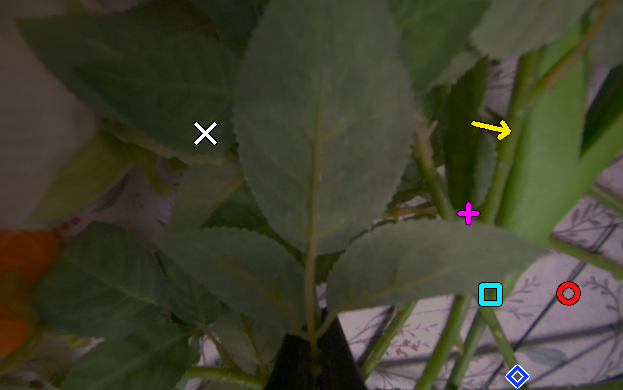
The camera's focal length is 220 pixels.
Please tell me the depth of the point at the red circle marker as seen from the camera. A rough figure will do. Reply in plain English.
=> The distance from the camera to the point at the red circle marker is 4in.
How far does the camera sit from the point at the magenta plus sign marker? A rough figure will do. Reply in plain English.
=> The distance between the lens and the point at the magenta plus sign marker is 3in.
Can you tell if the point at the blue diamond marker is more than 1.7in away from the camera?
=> yes
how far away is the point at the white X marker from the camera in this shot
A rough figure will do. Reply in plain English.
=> The distance between the lens and the point at the white X marker is 3in.
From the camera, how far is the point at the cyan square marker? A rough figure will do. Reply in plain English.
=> The range from the camera to the point at the cyan square marker is 4in.
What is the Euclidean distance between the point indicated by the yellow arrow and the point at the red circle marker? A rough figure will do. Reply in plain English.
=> The vector from the point indicated by the yellow arrow to the point at the red circle marker has a length of 4in.
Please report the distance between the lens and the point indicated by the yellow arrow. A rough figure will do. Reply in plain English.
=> Along the camera's viewing axis, the point indicated by the yellow arrow is 3in out.
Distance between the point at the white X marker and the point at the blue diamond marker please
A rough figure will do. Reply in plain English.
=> Measured point to point, the point at the white X marker and the point at the blue diamond marker are 6in apart.
